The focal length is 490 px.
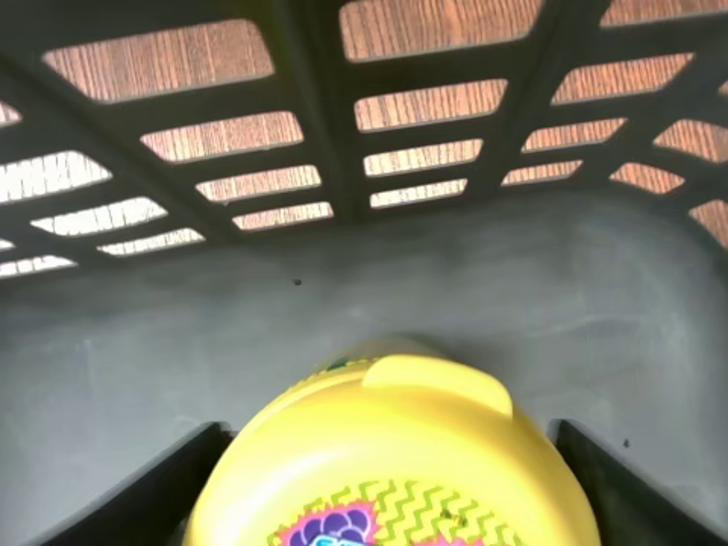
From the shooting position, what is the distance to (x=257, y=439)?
2.83 inches

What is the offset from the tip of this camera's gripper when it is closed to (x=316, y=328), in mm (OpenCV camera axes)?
(-19, -17, 58)

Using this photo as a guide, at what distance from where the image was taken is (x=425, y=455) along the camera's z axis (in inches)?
2.54

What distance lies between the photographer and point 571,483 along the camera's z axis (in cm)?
6.8

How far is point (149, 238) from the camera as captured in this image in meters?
0.144

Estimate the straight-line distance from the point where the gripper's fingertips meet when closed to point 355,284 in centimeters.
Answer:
6.5

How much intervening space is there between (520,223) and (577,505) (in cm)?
9.6

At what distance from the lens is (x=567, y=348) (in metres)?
0.148

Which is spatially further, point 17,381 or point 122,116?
point 17,381

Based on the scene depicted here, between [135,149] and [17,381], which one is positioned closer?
[135,149]

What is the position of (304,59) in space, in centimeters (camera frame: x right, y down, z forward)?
(-0.9, -3.3, 7.7)

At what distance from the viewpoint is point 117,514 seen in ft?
0.207

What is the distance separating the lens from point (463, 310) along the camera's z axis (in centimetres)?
15.0

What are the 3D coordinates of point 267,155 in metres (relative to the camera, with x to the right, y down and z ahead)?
(-0.020, -0.025, 0.104)

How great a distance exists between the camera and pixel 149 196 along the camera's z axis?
11.0cm

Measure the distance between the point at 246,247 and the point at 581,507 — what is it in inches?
4.51

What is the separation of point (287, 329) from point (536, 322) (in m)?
0.077

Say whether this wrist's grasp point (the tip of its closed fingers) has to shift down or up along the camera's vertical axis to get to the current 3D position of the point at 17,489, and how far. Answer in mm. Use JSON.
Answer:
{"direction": "down", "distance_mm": 33}

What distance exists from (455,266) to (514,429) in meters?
0.084

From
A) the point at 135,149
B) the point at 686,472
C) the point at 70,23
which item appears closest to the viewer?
the point at 70,23

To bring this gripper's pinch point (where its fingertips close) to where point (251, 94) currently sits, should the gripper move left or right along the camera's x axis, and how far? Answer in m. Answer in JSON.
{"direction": "left", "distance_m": 0.023}

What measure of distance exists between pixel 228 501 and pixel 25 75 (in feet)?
0.213

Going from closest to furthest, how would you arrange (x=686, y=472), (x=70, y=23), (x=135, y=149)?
(x=70, y=23)
(x=135, y=149)
(x=686, y=472)

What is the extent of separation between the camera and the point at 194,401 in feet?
0.507

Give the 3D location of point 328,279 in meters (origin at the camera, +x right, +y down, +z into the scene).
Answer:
(-0.011, 0.002, 0.152)

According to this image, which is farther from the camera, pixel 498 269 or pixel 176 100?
pixel 498 269
